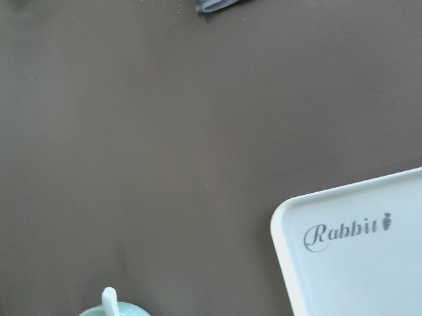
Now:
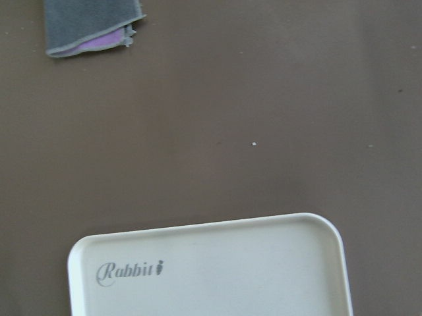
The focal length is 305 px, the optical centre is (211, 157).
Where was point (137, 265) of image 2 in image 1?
[355, 223]
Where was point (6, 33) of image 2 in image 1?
[142, 1]
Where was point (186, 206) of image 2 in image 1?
[411, 145]
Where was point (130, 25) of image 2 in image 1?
out of view
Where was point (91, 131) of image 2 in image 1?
[267, 84]
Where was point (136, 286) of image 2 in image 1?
[358, 247]
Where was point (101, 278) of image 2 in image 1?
[310, 244]
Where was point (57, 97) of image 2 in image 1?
[217, 56]
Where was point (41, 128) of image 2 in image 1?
[203, 93]
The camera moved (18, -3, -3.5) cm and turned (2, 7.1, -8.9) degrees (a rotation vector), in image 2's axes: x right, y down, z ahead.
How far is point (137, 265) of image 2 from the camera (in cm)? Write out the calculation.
In image 1: (355, 223)
Lens distortion: small
Corrected for the turn = (355, 223) rotated by (-2, -7.1, 8.9) degrees = (300, 249)
Shift in x = 300 - 137 = 163 px
Pixels from centre = 300 - 211 = 89 px
Depth = (focal length * move right - pixels from centre * move ahead) / shift = (305 * 18 - 89 * (-3.5)) / 163 = (5490 - (-311.5)) / 163 = 5801.5 / 163 = 35.6 cm
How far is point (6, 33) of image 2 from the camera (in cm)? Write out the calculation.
In image 1: (142, 1)
Lens distortion: small
Corrected for the turn = (142, 1) rotated by (-2, -7.1, 8.9) degrees = (128, -2)
Shift in x = 128 - 6 = 122 px
Pixels from centre = 128 - 211 = -83 px
Depth = (focal length * move right - pixels from centre * move ahead) / shift = (305 * 18 - (-83) * (-3.5)) / 122 = (5490 - 290.5) / 122 = 5199.5 / 122 = 42.6 cm
